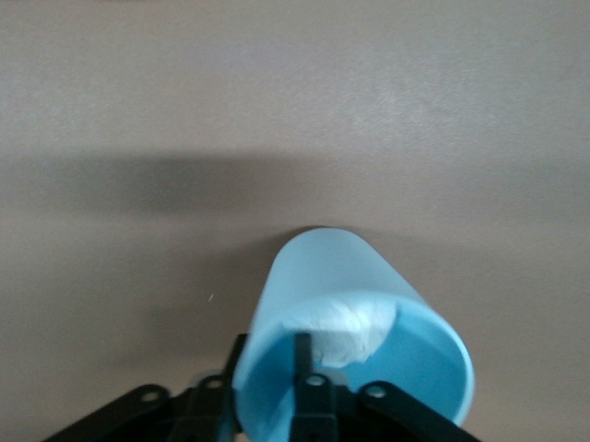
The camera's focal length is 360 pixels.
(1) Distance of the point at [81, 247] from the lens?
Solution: 19 centimetres.
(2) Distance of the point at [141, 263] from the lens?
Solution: 19 centimetres.
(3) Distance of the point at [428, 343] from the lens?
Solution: 15 centimetres.
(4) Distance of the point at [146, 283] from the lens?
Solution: 20 centimetres.
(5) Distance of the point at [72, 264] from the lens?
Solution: 20 centimetres.
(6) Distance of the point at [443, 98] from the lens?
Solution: 17 centimetres.
